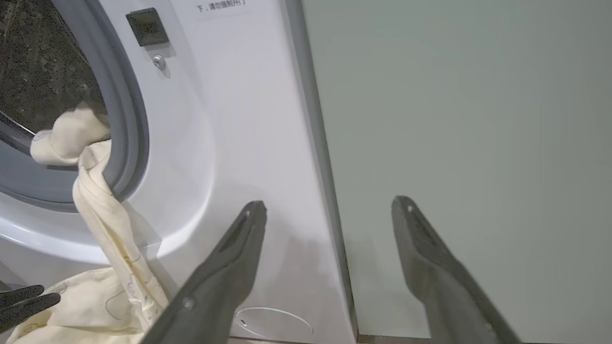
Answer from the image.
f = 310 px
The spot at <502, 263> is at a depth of 10.9 inches.
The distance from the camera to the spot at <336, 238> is 12.0 inches.
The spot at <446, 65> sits 6.9 inches from the camera.
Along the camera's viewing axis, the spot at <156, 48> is 8.7 inches out.
